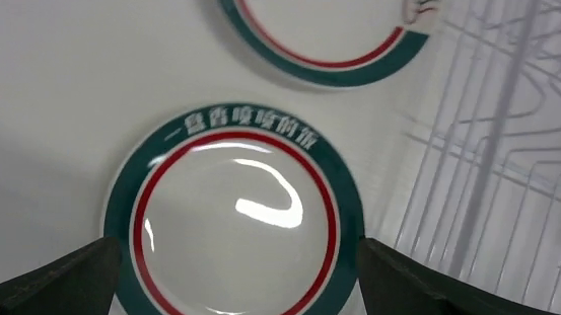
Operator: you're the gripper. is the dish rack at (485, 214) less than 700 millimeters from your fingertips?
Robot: yep
